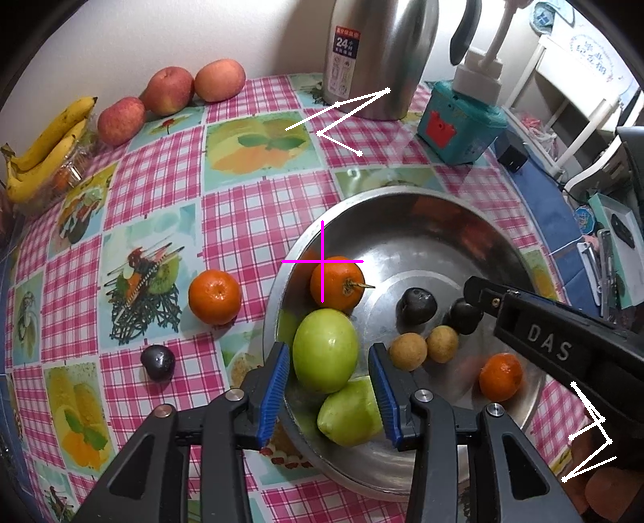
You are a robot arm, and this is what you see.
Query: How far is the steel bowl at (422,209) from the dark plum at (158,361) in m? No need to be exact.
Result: I'd say 0.23m.
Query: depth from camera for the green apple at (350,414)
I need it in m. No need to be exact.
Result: Around 0.12m.
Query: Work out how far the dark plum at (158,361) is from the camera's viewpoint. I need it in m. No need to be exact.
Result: Approximately 0.13m.
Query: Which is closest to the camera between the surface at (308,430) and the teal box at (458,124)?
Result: That's the surface at (308,430).
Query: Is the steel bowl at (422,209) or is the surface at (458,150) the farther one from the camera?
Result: The surface at (458,150) is the farther one.
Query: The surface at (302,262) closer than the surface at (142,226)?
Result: yes
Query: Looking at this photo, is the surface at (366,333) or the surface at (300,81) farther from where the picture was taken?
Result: The surface at (300,81) sits farther back.
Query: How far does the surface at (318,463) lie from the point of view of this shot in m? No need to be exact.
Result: It's 0.11m away.
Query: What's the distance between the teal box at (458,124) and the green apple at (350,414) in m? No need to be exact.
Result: The distance is about 0.28m.
